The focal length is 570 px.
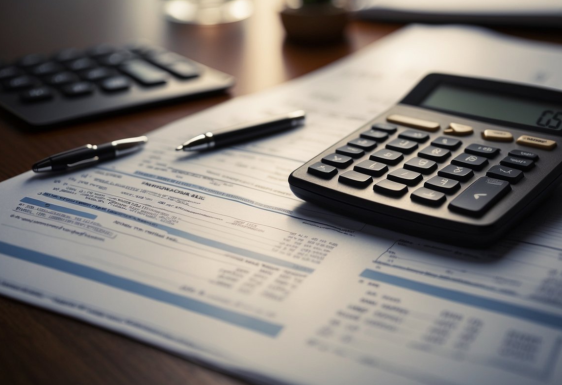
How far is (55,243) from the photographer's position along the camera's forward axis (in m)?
0.33

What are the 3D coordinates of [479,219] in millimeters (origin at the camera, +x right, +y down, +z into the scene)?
(108, 15, 311)

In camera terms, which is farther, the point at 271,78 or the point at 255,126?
the point at 271,78

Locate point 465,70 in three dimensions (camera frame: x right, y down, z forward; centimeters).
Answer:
(21, -14, 64)

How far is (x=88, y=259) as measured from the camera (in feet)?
1.05

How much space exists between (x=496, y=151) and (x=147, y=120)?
0.32m

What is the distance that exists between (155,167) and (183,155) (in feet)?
0.10

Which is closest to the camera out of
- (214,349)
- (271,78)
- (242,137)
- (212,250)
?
(214,349)

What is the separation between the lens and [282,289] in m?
0.29

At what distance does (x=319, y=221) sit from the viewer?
0.36 m

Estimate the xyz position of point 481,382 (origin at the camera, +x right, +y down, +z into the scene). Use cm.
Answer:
(8, 8, 23)

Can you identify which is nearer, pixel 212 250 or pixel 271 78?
pixel 212 250

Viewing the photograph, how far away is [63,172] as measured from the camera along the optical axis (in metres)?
0.43

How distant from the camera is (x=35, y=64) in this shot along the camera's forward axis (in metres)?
0.61

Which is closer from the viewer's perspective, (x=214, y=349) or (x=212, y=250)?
(x=214, y=349)

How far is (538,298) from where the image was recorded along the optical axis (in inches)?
11.0

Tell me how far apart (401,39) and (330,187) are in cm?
48

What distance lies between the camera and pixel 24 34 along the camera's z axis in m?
0.82

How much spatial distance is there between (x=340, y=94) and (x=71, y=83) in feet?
0.88

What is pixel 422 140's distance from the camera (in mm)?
405

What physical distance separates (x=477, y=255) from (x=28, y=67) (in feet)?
1.64

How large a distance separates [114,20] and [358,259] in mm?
722

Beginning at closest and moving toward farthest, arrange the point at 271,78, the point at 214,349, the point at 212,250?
1. the point at 214,349
2. the point at 212,250
3. the point at 271,78
